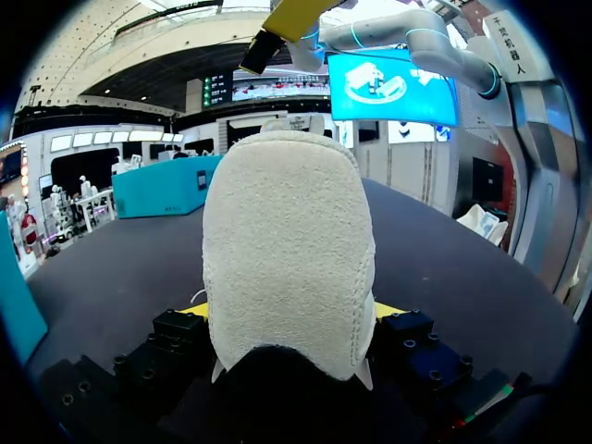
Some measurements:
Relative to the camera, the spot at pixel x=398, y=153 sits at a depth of 3828 millimetres.
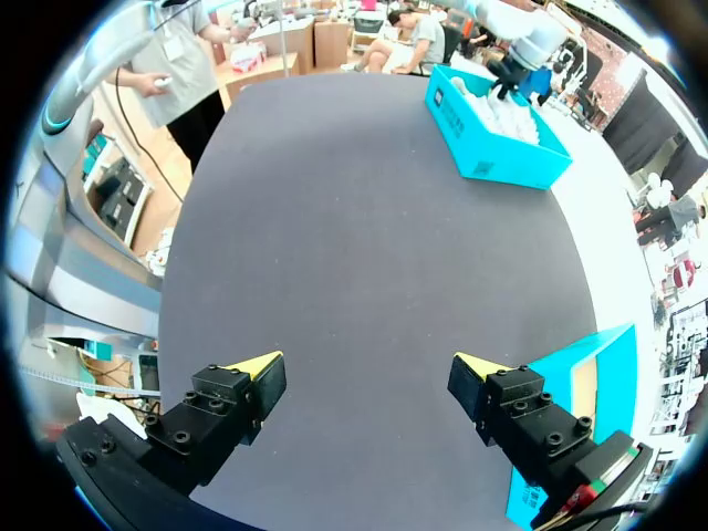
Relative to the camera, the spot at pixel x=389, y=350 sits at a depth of 332 millimetres.
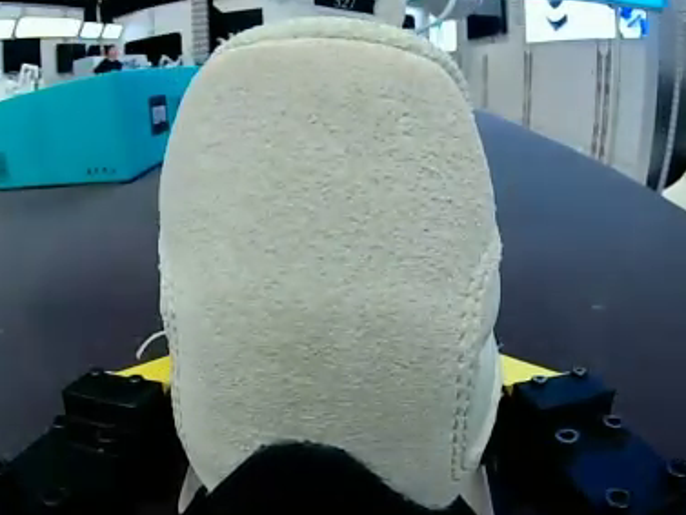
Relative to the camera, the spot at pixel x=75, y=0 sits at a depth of 4342 millimetres.
